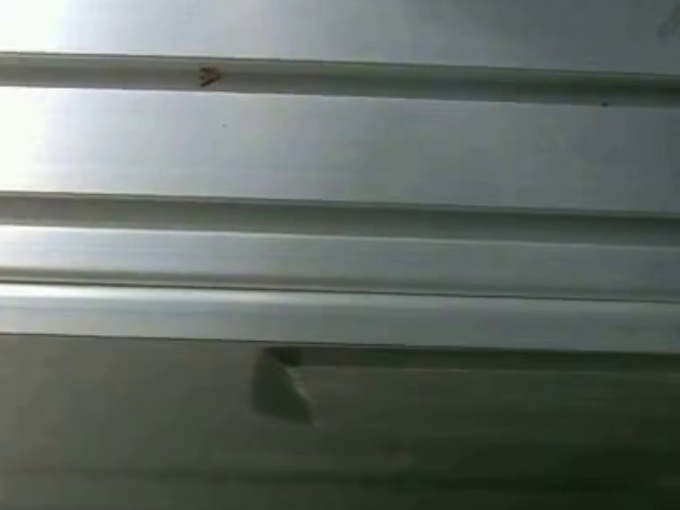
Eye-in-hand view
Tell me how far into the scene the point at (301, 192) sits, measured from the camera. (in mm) Depth: 204 millimetres.
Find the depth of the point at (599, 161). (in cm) 21.5 centimetres, roughly.
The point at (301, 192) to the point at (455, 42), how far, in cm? They're about 6.1 centimetres apart.
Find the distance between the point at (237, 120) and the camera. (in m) Looks like 0.200 metres.
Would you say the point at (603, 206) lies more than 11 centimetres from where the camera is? Yes
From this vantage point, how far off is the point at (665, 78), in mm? 211 millimetres from the camera.
